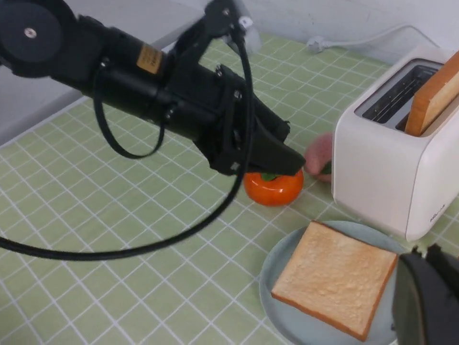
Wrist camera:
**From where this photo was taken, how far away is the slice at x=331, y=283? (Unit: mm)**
504 mm

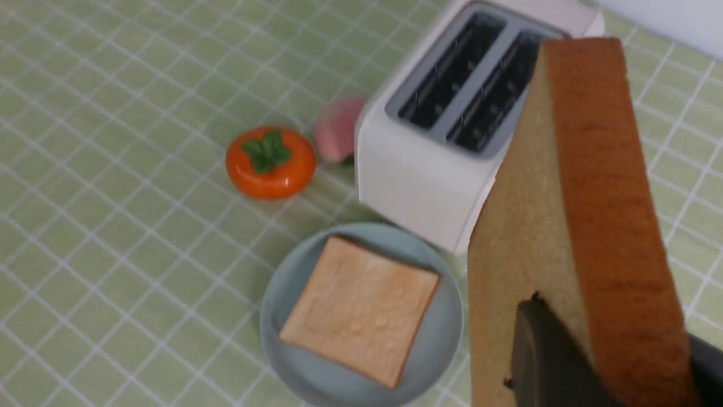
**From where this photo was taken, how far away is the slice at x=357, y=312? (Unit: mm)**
459 mm

